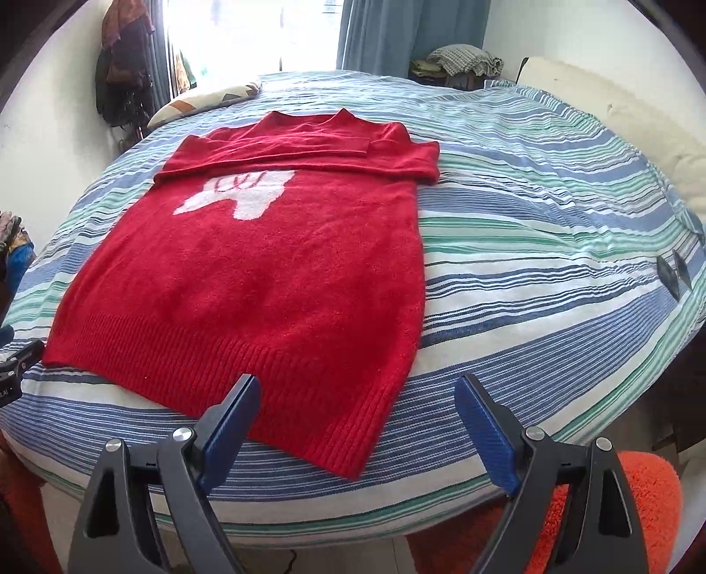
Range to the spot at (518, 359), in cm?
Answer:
14.2 cm.
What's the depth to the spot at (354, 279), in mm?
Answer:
163 mm.
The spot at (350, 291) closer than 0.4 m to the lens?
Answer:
Yes.
